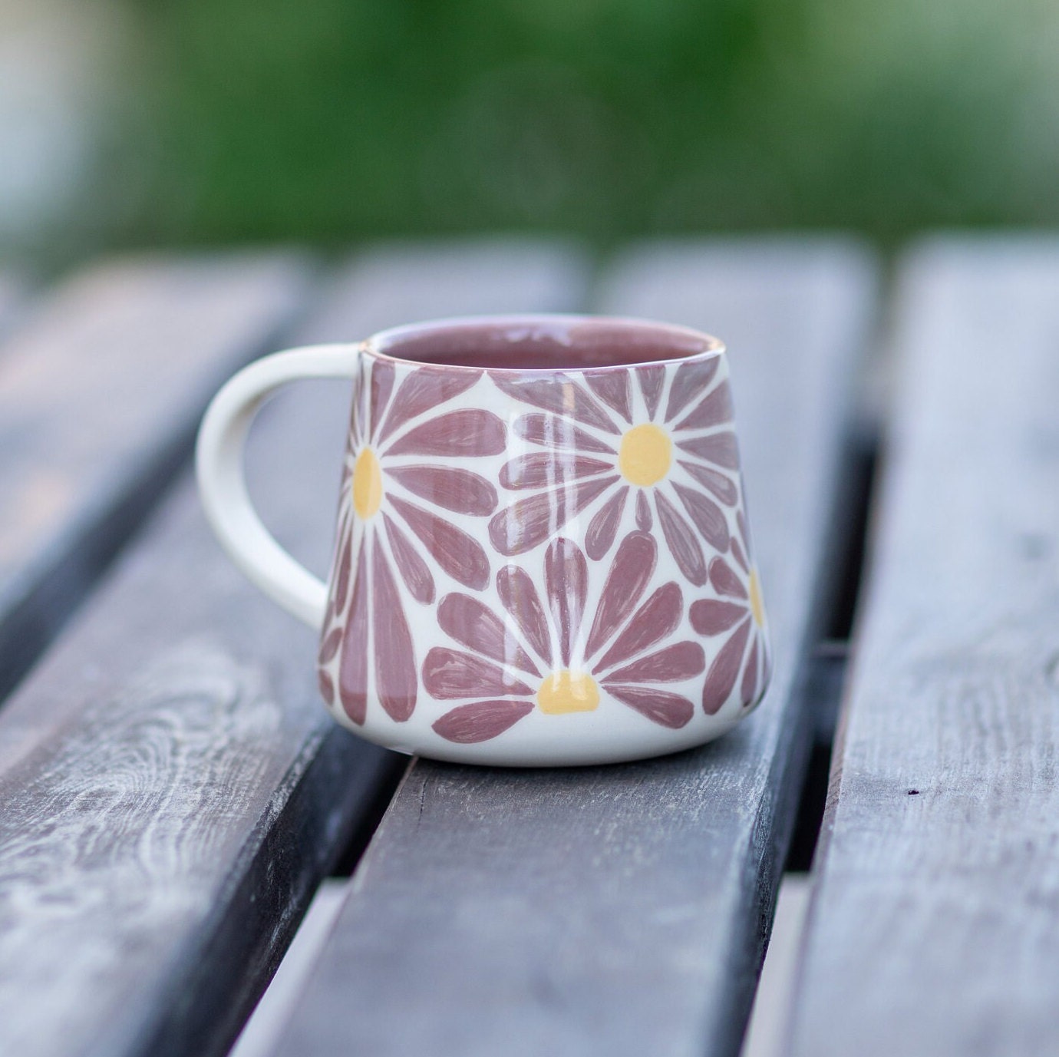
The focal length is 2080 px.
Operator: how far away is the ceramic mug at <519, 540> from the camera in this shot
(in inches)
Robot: 16.6 inches
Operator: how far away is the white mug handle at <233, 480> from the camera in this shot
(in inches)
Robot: 18.5 inches
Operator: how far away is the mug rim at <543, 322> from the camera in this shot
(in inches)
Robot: 18.7 inches
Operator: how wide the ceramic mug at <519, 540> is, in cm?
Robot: 12.2 centimeters
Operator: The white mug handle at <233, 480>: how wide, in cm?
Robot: 4.1 centimeters
